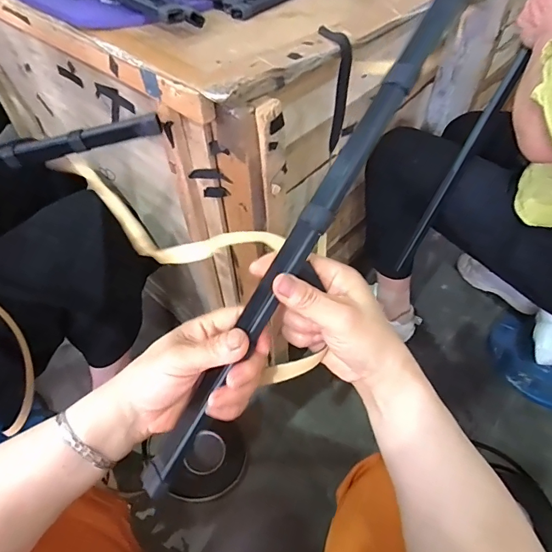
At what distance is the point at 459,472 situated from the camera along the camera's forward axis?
286 millimetres

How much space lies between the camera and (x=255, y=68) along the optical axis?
405 mm

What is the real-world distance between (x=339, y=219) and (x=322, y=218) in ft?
2.01

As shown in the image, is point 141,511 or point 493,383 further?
point 493,383

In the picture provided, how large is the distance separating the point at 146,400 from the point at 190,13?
0.39 m

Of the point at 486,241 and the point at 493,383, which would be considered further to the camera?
the point at 493,383

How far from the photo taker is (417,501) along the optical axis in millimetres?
294

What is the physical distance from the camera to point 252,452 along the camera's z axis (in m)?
0.78

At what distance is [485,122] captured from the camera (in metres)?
0.62

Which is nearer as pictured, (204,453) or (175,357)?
(175,357)

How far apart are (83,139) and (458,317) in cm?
86.3

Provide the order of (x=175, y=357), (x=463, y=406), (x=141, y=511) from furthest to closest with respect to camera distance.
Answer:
(x=463, y=406) > (x=141, y=511) > (x=175, y=357)

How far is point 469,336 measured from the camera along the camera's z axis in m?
0.94

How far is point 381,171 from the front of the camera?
2.453ft

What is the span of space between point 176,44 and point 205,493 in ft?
2.31

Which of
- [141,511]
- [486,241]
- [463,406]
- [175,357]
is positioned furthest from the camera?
[463,406]

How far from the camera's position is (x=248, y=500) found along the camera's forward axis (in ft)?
2.41

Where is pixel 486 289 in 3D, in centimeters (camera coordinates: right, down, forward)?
(48.5, 3.4, 99.4)

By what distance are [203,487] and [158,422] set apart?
52.6cm

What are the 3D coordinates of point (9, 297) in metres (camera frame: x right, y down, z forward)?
(-0.320, 0.026, 0.481)

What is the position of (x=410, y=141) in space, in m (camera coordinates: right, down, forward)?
(0.219, -0.220, 0.703)

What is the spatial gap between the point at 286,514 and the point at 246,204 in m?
0.55

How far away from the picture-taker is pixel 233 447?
784 millimetres
